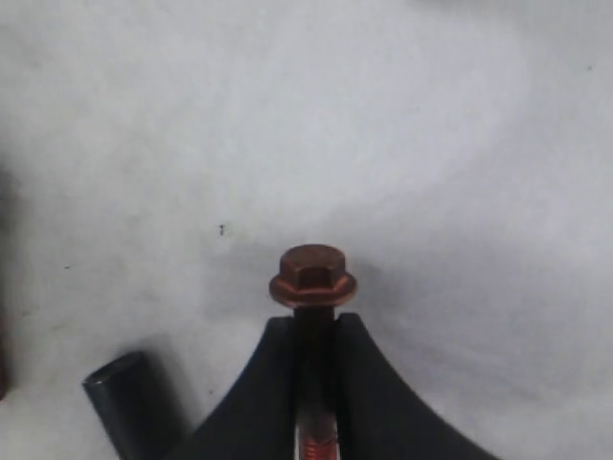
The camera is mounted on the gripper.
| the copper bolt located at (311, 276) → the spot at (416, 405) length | 1.4 inches |
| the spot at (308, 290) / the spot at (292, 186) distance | 2.4 inches |
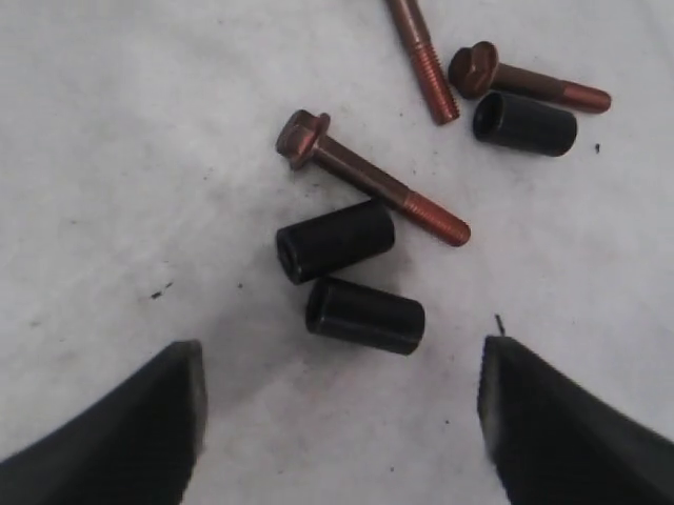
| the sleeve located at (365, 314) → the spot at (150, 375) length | 2.8 inches |
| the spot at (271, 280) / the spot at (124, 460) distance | 3.1 inches |
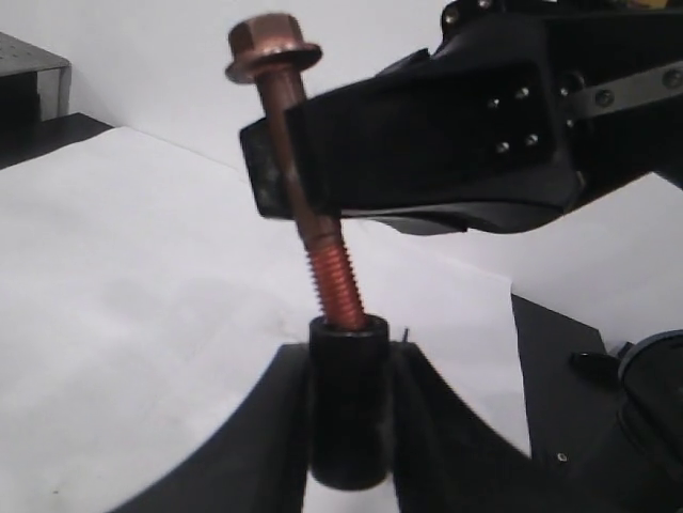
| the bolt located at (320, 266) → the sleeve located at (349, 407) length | 1.1 inches |
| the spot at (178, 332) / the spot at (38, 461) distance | 5.5 inches |
